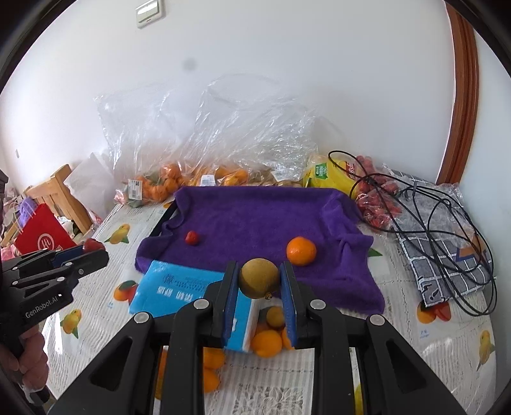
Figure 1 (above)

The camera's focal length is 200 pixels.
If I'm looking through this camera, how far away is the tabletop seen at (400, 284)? It's about 224 mm away.
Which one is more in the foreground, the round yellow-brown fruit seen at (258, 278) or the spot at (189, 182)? The round yellow-brown fruit seen at (258, 278) is nearer.
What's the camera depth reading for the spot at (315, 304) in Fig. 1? Somewhere near 71 mm.
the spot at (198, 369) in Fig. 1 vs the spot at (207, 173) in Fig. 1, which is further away I think the spot at (207, 173) in Fig. 1.
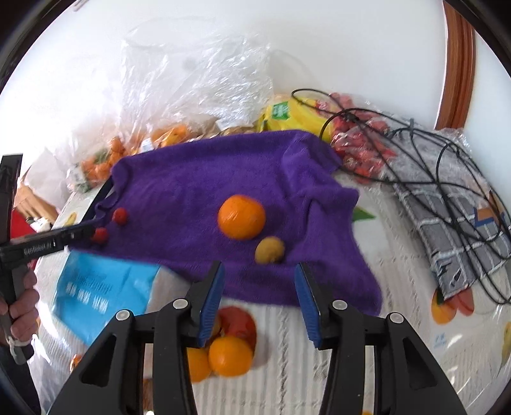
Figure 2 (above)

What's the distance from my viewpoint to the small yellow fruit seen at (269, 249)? Close to 162 mm.
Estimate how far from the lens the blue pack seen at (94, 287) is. Roughly 114 mm from the viewpoint.
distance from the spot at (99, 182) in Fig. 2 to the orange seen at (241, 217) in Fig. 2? Roughly 392 mm.
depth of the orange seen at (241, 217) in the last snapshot It's about 174 mm away.
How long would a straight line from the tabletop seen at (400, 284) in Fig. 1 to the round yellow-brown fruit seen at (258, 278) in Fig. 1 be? Estimated: 260 mm.
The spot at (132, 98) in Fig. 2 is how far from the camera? 264 mm from the camera.
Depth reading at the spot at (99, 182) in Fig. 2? 349 mm or so.
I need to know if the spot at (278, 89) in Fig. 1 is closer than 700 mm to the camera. Yes.
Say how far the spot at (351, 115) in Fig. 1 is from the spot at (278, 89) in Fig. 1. It comes to 179 mm.
